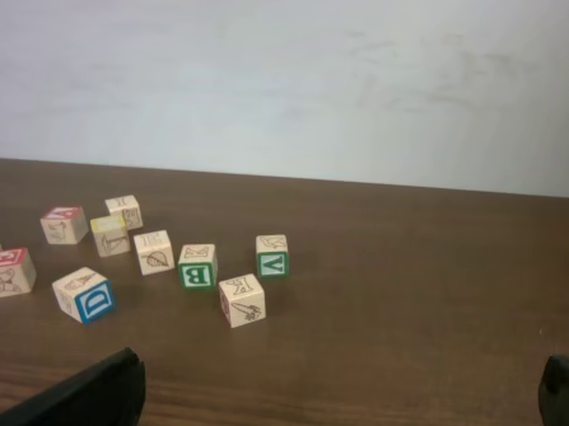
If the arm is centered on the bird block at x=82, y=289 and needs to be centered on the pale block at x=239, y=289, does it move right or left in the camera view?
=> Right
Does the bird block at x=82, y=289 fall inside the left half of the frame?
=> Yes
